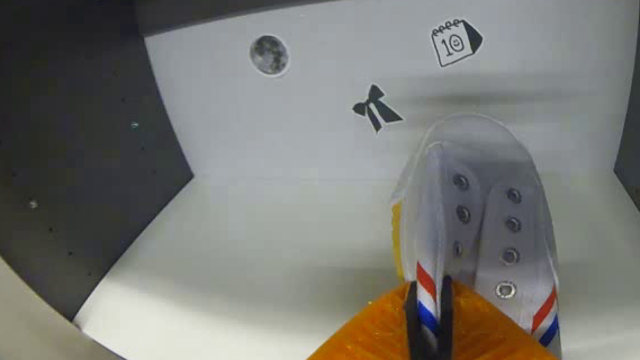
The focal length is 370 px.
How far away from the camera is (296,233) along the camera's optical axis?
0.342m

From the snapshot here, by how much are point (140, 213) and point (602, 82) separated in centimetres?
48.9

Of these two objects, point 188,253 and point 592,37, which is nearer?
point 592,37

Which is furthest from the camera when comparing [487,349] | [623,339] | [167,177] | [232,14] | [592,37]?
[167,177]

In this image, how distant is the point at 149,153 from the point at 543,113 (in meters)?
0.417

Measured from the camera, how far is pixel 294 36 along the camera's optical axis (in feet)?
0.984

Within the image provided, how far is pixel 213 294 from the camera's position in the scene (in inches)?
11.49

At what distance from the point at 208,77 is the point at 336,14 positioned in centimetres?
15.9

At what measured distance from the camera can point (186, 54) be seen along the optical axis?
0.346 metres

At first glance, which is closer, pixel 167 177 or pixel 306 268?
pixel 306 268

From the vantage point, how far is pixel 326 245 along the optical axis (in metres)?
0.319

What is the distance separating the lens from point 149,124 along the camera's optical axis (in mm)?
382

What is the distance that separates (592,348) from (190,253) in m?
0.347

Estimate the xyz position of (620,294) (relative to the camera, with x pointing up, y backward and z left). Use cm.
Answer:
(-10.4, -17.8, -19.8)

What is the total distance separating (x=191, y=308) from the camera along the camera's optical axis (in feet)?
0.919

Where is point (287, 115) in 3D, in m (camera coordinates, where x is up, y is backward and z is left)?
(0.071, -0.358, 0.034)

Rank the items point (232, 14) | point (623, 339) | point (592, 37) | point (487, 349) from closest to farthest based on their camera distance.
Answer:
point (487, 349) → point (623, 339) → point (592, 37) → point (232, 14)

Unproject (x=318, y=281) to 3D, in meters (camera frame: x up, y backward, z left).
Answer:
(-0.092, -0.283, 0.005)

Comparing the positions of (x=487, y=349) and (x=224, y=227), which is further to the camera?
(x=224, y=227)

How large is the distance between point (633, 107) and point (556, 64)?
0.090 m

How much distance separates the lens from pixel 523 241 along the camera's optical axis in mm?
142

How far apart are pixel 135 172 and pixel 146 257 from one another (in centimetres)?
10.1

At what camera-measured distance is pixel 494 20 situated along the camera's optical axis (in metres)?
0.234
